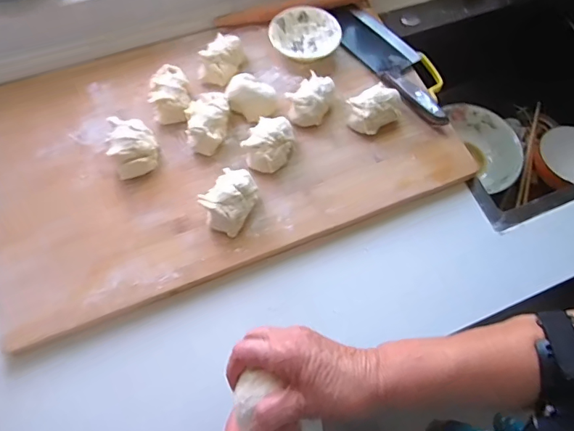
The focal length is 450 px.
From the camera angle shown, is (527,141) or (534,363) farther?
(527,141)

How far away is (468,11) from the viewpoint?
2.683 feet

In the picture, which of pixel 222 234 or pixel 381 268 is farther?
pixel 381 268

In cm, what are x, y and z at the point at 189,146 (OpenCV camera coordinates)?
(-13.6, -9.9, 64.9)

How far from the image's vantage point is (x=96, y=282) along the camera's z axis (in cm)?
57.8

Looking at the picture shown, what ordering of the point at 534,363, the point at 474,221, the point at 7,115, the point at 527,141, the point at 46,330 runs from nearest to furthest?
the point at 534,363
the point at 46,330
the point at 474,221
the point at 7,115
the point at 527,141

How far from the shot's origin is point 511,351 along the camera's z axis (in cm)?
32.5

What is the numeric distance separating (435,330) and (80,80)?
680 millimetres

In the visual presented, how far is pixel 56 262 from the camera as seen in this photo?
580 mm

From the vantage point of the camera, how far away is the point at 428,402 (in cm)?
33.9

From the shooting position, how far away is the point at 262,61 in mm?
727

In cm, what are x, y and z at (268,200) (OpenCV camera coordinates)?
(-2.4, -2.1, 61.9)

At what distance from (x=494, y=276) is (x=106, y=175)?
55.7 cm

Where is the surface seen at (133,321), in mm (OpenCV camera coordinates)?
(-192, 133, 604)

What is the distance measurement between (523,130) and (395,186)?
1.464 ft

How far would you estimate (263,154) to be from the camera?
60.9 centimetres

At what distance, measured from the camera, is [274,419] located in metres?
0.349

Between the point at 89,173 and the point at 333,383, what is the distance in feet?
1.502

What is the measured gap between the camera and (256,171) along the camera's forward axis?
2.054 feet

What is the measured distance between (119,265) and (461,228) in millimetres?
460

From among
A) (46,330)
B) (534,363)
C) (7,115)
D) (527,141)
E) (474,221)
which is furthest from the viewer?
(527,141)

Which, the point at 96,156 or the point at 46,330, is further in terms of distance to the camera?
the point at 96,156

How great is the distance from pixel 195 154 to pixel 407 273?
1.164ft
